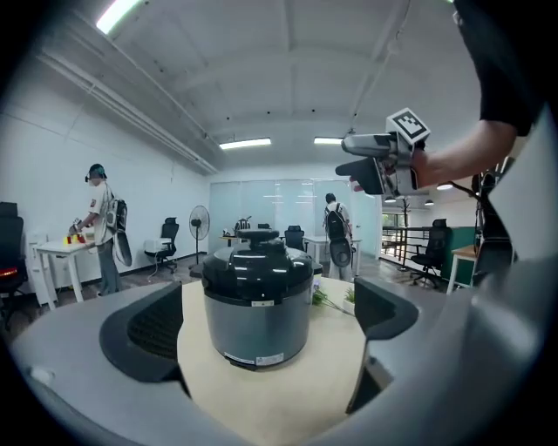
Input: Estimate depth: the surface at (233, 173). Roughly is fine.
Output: 4.2 metres.
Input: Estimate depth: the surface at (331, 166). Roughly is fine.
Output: 3.9 metres.
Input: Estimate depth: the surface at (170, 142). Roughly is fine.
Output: 2.1 metres.
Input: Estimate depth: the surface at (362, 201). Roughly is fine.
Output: 3.8 metres.
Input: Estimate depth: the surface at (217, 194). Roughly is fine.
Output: 4.2 metres.
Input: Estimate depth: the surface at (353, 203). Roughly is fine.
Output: 3.8 metres.
